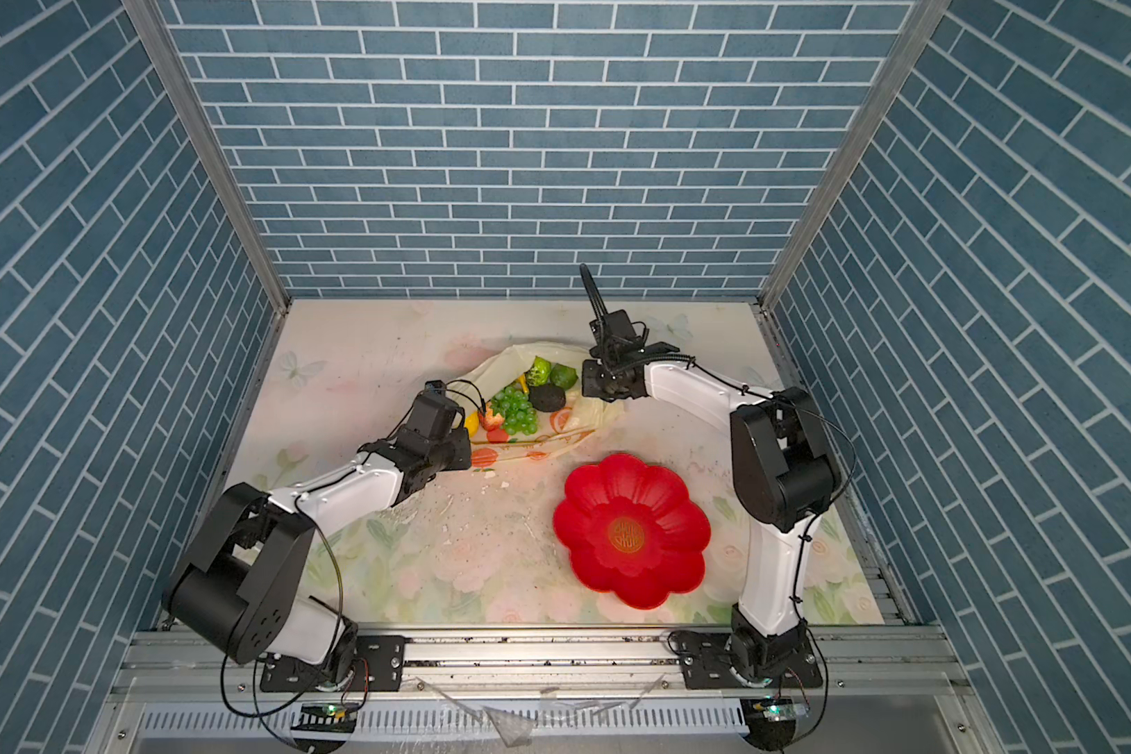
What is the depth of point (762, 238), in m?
1.154
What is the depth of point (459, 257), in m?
1.175
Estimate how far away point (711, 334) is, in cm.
119.6
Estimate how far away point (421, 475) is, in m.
0.677
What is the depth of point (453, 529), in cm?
88.5
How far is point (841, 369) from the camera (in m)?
1.010
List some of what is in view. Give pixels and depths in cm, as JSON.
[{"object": "red flower-shaped plate", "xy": [630, 528], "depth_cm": 88.0}]
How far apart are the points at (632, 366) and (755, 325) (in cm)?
63.6
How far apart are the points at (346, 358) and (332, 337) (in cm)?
7.5
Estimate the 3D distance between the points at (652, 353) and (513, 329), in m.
0.494
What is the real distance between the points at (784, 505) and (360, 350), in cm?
87.7
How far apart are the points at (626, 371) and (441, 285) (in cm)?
62.8
